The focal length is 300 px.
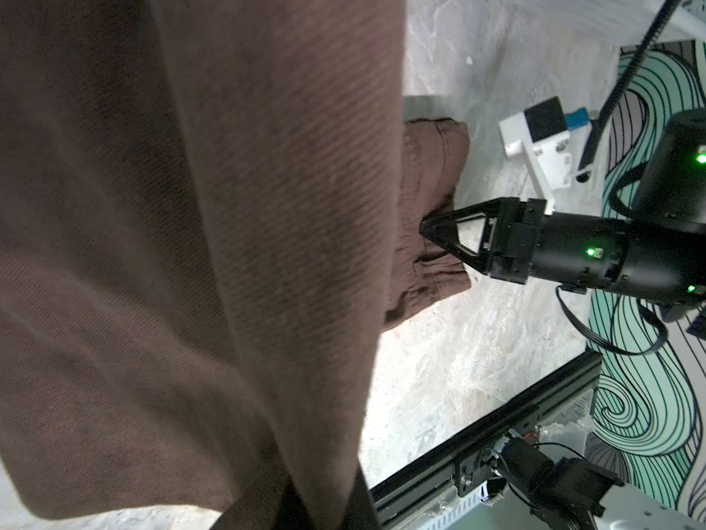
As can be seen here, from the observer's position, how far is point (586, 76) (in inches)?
18.07

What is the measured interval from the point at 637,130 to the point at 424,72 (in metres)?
0.472

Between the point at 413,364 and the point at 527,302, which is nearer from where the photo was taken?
the point at 413,364

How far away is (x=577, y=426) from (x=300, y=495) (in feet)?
2.549

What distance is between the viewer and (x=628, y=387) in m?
0.634

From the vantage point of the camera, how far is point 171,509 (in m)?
0.248

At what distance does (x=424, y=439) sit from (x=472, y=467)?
0.372 ft

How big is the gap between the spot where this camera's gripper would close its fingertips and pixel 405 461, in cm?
37.5

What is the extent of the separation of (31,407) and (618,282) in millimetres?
407

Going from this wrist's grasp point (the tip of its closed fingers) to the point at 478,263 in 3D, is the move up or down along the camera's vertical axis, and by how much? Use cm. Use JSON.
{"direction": "up", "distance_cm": 5.4}

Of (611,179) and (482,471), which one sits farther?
(611,179)

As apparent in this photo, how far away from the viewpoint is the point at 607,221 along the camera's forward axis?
26.3 cm

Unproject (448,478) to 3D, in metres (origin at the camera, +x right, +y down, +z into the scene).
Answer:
(0.141, 0.299, 0.455)

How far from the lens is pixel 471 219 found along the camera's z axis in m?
0.297

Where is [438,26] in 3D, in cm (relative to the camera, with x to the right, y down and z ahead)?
(8.4, -22.3, 31.4)

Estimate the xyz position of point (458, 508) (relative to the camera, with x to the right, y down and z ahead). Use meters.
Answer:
(0.162, 0.354, 0.474)

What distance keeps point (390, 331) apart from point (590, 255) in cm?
18.9

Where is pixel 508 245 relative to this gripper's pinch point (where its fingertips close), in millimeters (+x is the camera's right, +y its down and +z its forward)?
(137, -67, 168)

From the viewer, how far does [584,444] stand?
2.172ft

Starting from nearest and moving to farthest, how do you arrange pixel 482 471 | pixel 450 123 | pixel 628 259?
1. pixel 628 259
2. pixel 450 123
3. pixel 482 471

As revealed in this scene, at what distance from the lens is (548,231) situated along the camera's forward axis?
10.54 inches

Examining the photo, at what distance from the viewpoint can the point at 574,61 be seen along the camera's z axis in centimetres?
43.8

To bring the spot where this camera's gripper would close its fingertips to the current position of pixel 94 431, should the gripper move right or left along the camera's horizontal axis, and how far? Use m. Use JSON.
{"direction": "left", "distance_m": 0.149}

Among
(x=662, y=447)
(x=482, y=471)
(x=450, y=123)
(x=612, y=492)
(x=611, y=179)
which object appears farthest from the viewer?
(x=662, y=447)

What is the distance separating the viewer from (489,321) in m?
0.445

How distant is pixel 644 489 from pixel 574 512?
435mm

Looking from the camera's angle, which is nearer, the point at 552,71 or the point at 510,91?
the point at 510,91
